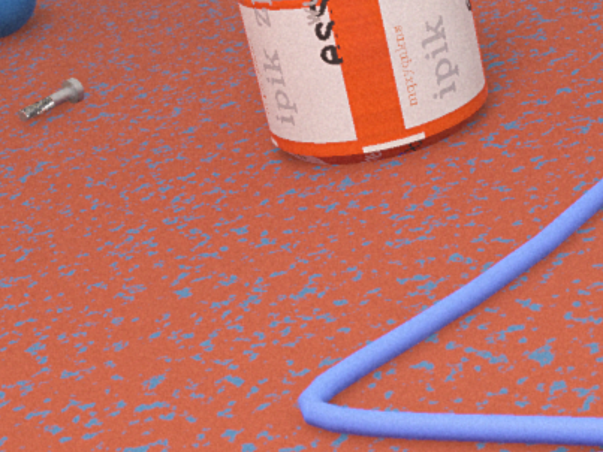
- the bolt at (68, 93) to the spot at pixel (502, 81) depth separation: 10.5 cm.
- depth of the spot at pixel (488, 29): 69.7 cm.
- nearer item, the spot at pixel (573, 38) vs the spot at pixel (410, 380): The spot at pixel (410, 380).
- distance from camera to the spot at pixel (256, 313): 47.8 cm.
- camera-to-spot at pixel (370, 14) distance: 55.0 cm.
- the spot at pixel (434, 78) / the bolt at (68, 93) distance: 22.9 cm.
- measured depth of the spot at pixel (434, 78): 56.5 cm.
